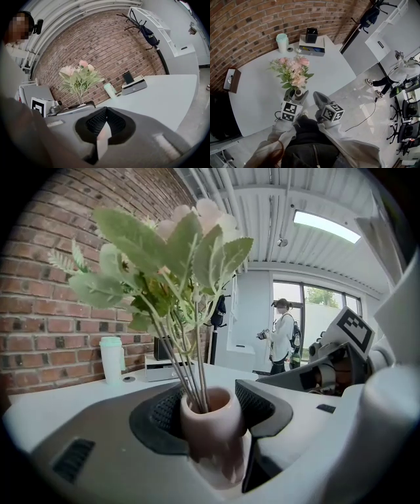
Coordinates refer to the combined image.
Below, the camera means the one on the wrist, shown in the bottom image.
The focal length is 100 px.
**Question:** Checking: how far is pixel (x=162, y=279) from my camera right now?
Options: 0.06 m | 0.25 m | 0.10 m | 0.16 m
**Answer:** 0.06 m

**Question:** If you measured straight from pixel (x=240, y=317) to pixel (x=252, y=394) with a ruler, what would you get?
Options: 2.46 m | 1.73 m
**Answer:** 2.46 m

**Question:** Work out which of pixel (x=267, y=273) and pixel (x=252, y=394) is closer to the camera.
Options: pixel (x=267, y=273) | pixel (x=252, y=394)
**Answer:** pixel (x=252, y=394)

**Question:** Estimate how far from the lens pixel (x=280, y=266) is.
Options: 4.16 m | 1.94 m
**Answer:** 1.94 m

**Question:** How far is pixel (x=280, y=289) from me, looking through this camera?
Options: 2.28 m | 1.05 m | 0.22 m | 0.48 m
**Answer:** 2.28 m

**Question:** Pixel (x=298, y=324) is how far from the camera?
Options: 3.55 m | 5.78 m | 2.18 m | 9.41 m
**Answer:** 2.18 m

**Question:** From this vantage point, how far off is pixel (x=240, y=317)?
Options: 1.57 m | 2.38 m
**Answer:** 2.38 m

